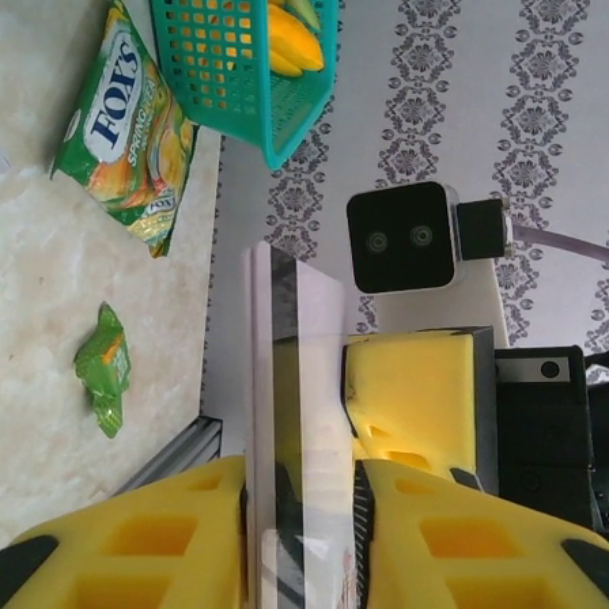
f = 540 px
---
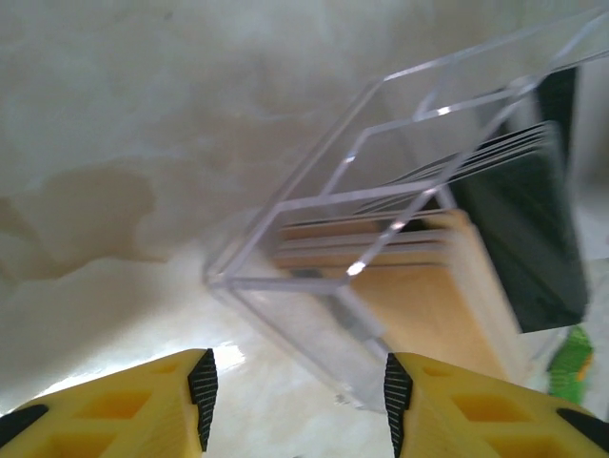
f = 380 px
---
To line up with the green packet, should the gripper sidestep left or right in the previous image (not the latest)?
Left

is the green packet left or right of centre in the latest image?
Right

